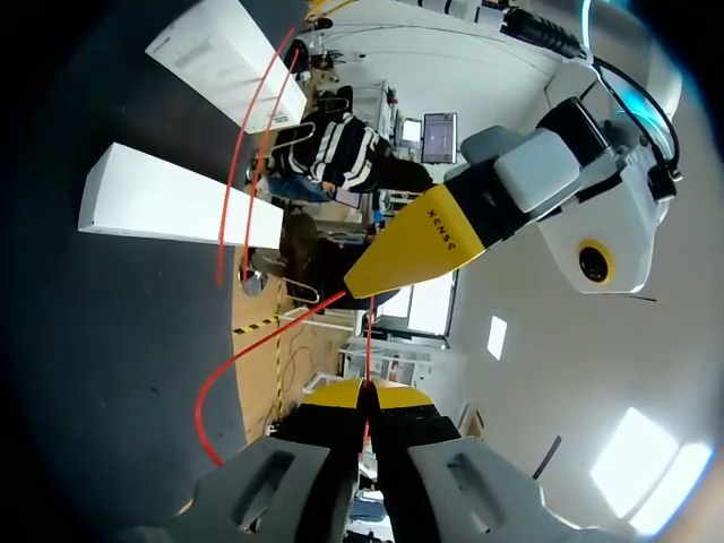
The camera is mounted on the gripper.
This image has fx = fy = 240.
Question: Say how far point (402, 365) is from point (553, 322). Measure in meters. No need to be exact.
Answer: It's about 2.98m.

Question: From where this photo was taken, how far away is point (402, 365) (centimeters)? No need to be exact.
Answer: Looks like 428cm.

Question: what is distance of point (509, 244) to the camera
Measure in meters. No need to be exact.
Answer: Its depth is about 3.28m.

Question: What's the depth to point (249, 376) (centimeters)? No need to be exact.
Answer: I'd estimate 159cm.

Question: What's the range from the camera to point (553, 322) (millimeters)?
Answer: Somewhere near 1866mm.

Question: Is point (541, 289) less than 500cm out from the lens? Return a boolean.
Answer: True

